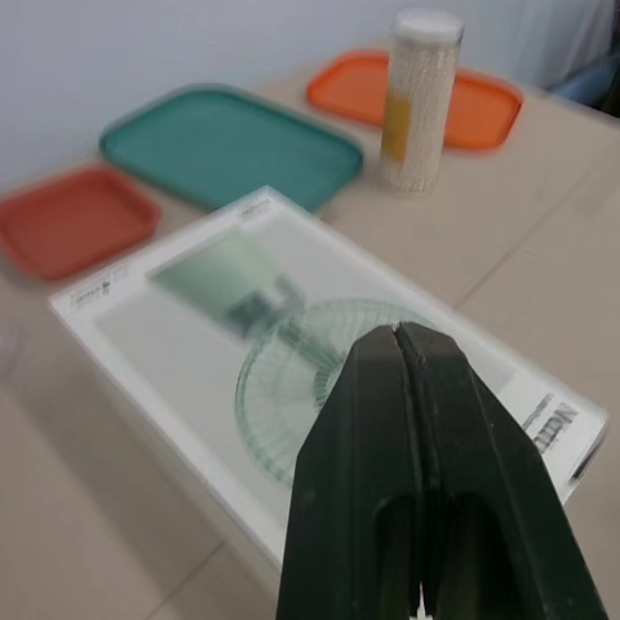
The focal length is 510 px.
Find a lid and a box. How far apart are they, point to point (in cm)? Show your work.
Lid: pixel (416, 25), depth ≈ 38.5 cm
Box: pixel (218, 330), depth ≈ 25.7 cm
Difference across the image ≈ 25.2 cm
Depth difference = 38.5 − 25.7 = 12.8 cm
Distance = √(difference across the image² + depth difference²) = √(25.2² + 12.8²) = 28.3 cm
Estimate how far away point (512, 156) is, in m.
0.533
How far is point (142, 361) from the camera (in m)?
0.243
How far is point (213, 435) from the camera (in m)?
0.221
